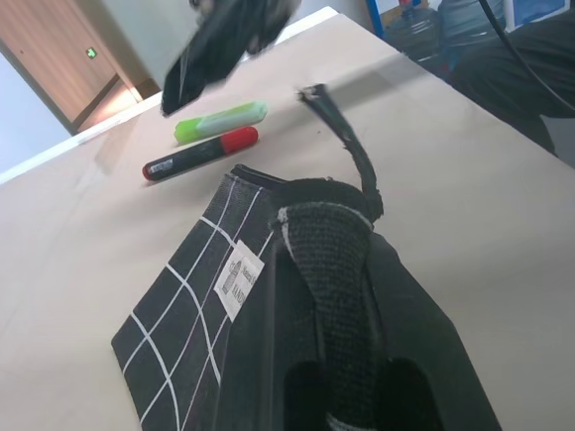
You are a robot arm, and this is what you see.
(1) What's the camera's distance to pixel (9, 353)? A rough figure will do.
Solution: I'd estimate 302 mm.
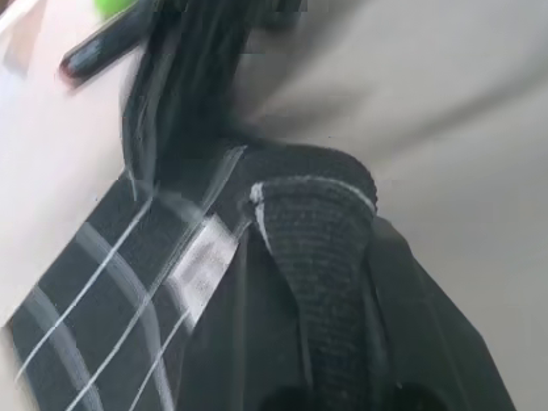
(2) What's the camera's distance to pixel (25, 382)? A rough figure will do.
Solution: I'd estimate 205 mm.
